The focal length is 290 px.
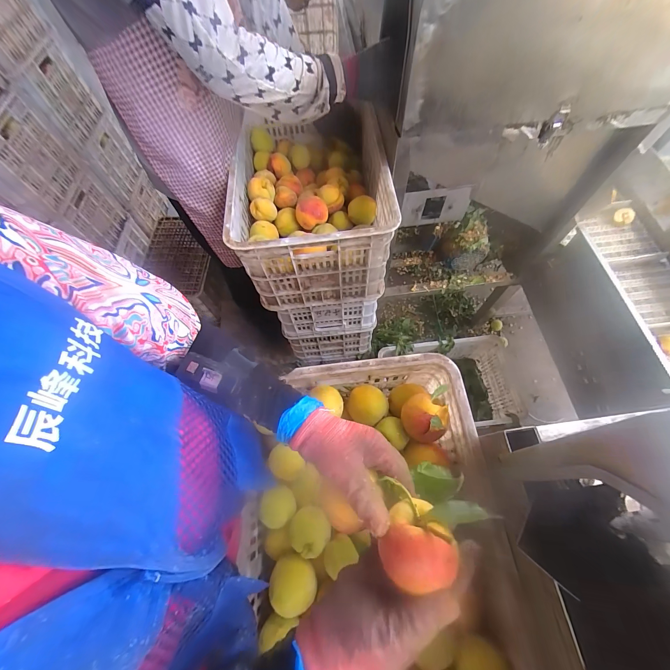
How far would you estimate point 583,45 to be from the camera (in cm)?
52.4

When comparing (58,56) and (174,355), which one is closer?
(174,355)

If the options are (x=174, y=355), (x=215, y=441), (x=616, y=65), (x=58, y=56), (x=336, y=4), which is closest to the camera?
(x=215, y=441)

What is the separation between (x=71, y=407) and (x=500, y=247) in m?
1.309

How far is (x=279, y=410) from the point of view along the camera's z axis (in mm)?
323

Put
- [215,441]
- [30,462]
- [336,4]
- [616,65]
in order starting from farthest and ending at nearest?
[336,4] → [616,65] → [215,441] → [30,462]

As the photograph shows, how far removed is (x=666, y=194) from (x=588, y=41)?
104.9 centimetres

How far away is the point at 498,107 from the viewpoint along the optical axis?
0.567m

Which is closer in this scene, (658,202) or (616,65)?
(616,65)

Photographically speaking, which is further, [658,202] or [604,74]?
[658,202]

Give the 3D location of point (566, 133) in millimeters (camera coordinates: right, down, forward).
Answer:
(512, -447, 652)

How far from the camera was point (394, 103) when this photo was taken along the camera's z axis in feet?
1.971

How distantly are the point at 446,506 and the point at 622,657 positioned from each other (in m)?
0.223

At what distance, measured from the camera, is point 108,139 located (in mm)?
1338

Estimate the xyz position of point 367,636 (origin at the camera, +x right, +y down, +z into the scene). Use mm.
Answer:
(25, 229, 224)

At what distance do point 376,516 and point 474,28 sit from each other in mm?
722

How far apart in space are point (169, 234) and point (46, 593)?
5.812ft

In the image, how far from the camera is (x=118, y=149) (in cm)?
140.8

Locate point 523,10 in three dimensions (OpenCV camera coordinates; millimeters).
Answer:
(310, -531, 483)

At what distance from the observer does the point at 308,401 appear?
12.35 inches

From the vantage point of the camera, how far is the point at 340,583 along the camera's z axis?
27.1cm

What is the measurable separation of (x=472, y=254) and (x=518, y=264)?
0.250 metres

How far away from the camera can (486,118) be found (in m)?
0.572
